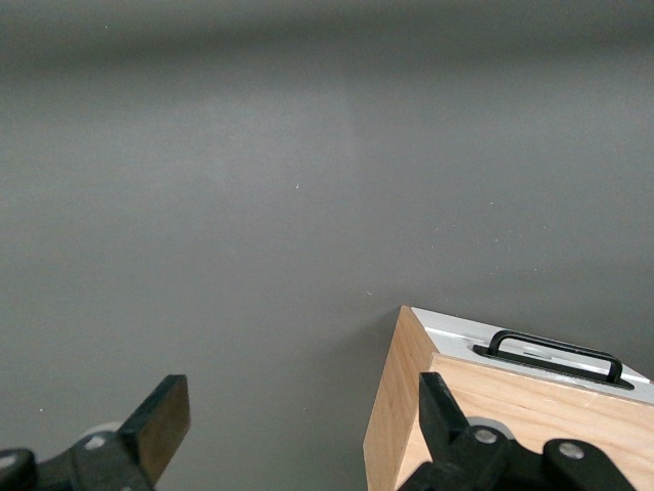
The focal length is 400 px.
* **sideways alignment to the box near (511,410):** right: 21.2 centimetres
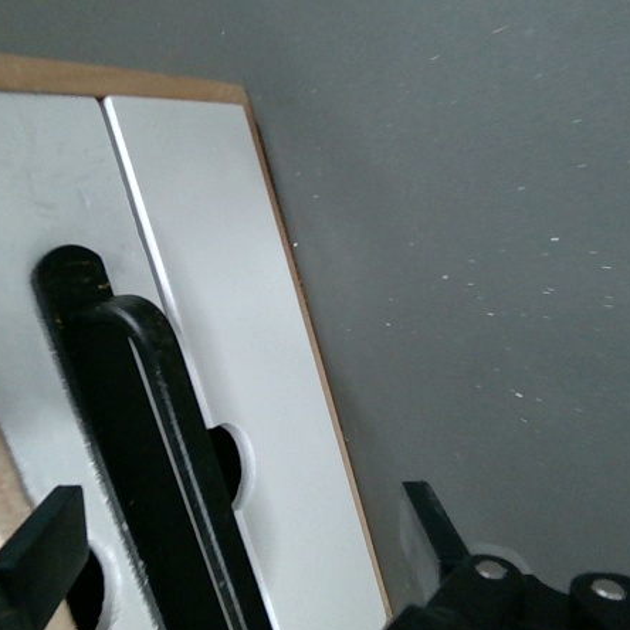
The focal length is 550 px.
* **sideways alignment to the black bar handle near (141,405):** left: 3.4 centimetres
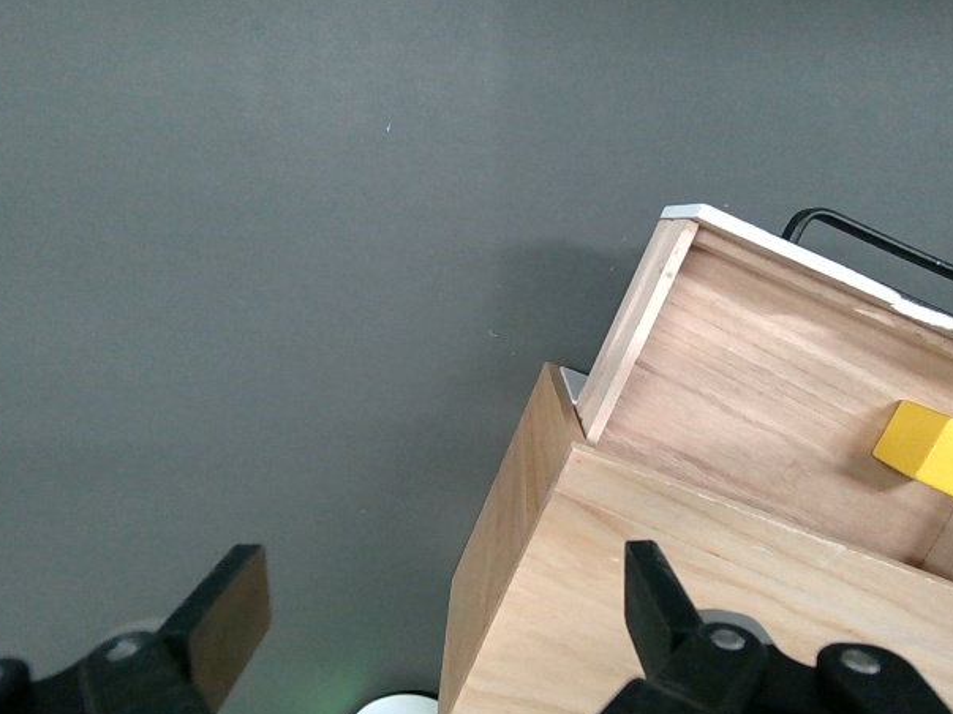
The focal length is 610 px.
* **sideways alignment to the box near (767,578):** right: 19.0 centimetres
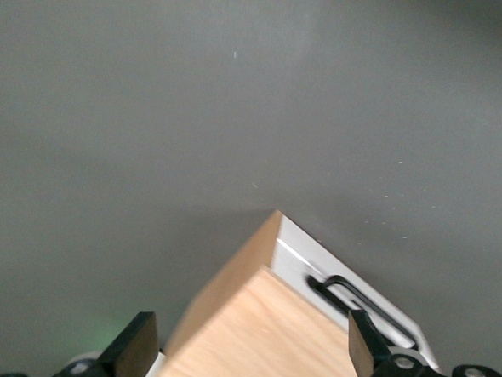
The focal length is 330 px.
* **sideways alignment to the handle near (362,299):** right: 12.3 centimetres
